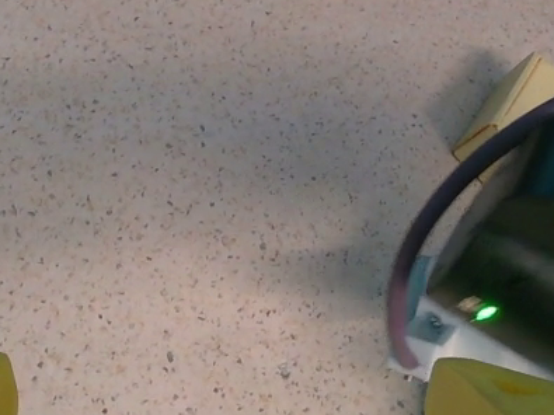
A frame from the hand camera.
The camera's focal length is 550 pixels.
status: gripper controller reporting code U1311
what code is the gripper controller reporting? U1311
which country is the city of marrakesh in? morocco
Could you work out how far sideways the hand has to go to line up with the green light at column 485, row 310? Right 78mm.
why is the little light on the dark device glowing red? it's actually green, not red
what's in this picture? a speckled pale surface seen from above, with a dark device with a glowing light, a curved cable and some yellowish parts around the edges.
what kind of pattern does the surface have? it's pale and covered in small darker speckles.
